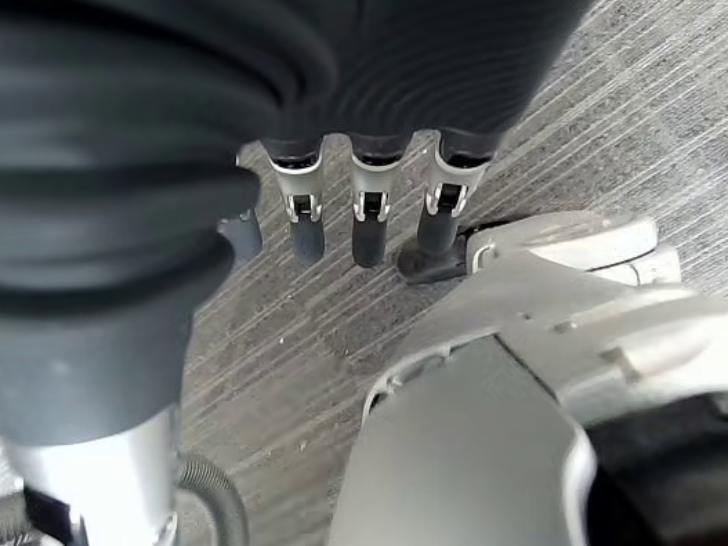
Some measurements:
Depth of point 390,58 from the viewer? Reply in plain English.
The depth of point 390,58 is 6.5 centimetres.
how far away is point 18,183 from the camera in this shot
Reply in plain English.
Point 18,183 has a depth from the camera of 4.0 centimetres.
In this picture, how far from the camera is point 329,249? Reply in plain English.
From the viewpoint of this photo, point 329,249 is 67.2 centimetres away.
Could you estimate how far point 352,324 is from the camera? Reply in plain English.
The range from the camera to point 352,324 is 67.2 centimetres.
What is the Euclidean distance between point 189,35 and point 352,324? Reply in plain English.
A string stretched from point 189,35 to point 352,324 would measure 63.6 centimetres.
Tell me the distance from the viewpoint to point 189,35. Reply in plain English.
The camera is separated from point 189,35 by 4.5 centimetres.
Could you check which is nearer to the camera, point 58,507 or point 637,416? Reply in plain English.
In the depth comparison of point 58,507 and point 637,416, the closer one is point 58,507.
